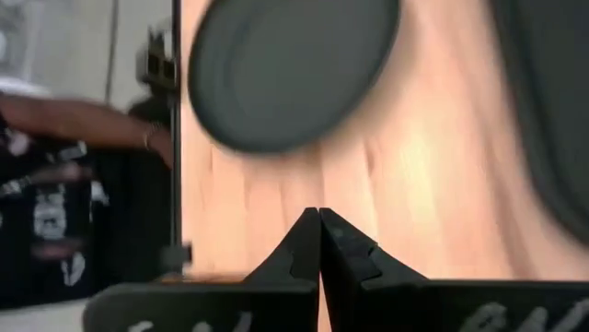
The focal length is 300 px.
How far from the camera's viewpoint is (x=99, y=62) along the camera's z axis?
168.4cm

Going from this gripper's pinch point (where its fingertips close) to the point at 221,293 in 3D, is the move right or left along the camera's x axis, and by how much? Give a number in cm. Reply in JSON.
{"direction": "left", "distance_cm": 1.9}

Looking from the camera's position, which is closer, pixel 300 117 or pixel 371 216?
pixel 371 216

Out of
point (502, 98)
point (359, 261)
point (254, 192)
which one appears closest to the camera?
point (359, 261)

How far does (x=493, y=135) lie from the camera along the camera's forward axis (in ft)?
0.705

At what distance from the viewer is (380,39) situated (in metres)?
0.263

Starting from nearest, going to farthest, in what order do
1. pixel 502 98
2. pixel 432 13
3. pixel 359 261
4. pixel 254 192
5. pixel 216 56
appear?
pixel 359 261 → pixel 502 98 → pixel 432 13 → pixel 254 192 → pixel 216 56

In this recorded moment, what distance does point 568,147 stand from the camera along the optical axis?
18.6cm

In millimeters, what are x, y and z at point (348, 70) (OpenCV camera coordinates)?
(52, -91, 280)

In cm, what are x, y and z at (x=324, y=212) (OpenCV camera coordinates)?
(1.1, 1.5, 10.3)

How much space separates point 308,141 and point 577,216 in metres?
0.180

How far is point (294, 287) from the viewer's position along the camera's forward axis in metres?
0.035

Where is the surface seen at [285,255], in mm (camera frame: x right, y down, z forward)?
(-2, 20, 69)

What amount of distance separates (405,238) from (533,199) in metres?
0.088

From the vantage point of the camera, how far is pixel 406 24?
262 millimetres

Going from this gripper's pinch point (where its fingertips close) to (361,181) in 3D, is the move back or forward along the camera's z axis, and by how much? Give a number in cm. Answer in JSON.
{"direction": "forward", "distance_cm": 14.9}

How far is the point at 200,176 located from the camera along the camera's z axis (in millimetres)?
362

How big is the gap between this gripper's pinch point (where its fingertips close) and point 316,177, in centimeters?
17.2

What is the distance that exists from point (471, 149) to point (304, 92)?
0.160m

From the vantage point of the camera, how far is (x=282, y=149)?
0.270 meters

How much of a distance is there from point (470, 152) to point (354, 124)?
0.314 ft

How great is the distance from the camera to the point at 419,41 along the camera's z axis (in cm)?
25.4

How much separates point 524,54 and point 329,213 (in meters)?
0.203

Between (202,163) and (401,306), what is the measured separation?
34.3 cm

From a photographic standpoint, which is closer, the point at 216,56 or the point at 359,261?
the point at 359,261

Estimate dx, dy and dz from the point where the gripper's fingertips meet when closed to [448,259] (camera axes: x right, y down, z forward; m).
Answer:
(0.103, 0.048, 0.106)
